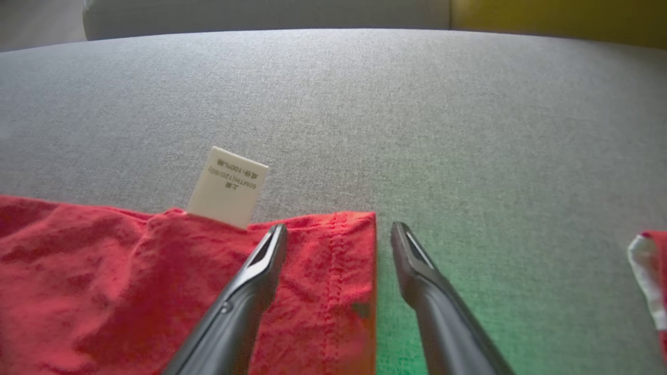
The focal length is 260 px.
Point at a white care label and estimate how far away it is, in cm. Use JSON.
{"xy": [227, 186], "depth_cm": 12.1}
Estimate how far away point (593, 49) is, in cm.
18.6
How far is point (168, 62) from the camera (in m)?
0.21
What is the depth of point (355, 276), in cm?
10.5
